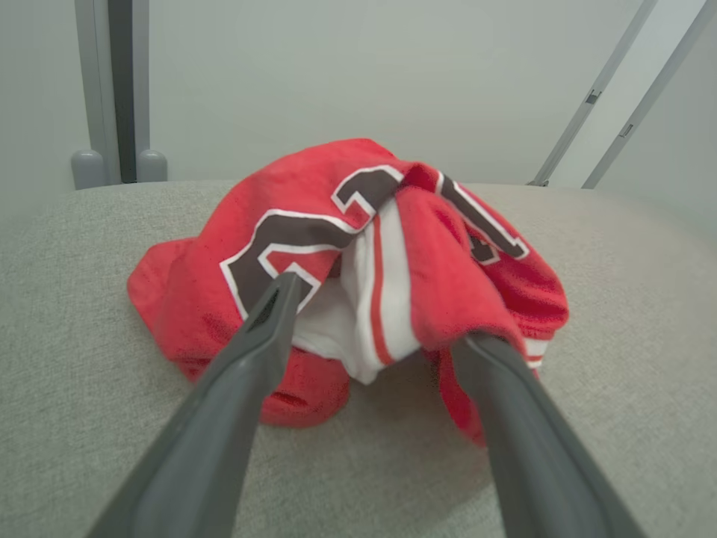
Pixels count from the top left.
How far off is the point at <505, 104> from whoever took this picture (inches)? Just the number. 34.4
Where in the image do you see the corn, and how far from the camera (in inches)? corn not visible
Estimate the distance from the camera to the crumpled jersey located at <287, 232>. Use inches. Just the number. 5.3
